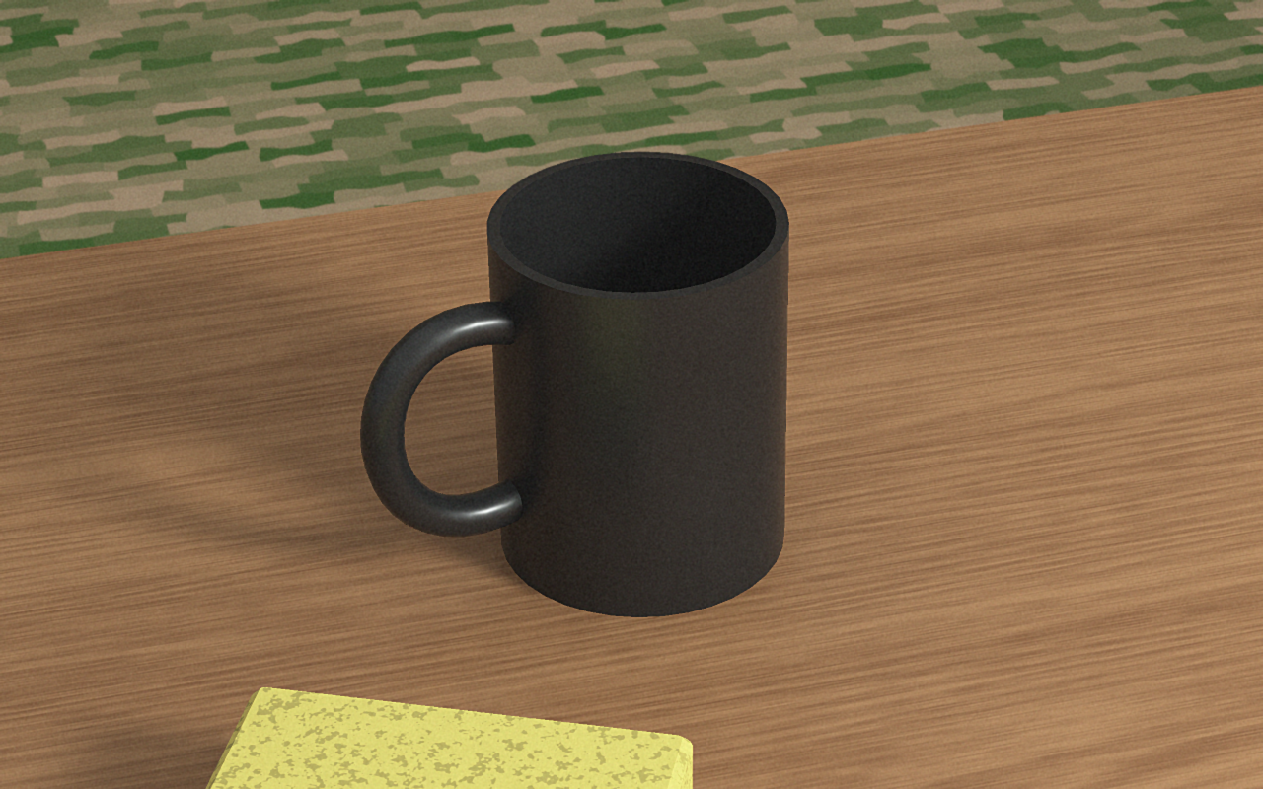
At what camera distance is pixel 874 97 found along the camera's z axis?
268.1 cm

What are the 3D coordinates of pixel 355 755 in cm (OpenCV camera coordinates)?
(-5.7, 7.5, 62.6)

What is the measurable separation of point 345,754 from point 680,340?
0.120 meters

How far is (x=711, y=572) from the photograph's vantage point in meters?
0.709

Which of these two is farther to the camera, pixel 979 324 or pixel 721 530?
pixel 979 324

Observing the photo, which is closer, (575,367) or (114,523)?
(575,367)

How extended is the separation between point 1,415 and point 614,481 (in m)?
0.188

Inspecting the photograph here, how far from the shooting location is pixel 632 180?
0.724 m

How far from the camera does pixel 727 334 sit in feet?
2.220

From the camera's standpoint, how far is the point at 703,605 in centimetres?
71.3

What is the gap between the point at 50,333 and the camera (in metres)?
0.824

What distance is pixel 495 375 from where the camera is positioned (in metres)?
0.707

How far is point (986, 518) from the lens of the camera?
0.743 metres

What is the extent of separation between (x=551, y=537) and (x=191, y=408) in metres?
0.130

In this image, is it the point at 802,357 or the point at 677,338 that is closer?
the point at 677,338

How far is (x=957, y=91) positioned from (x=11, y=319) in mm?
1930

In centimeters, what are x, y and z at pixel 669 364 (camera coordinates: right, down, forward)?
(0.8, -0.7, 67.4)
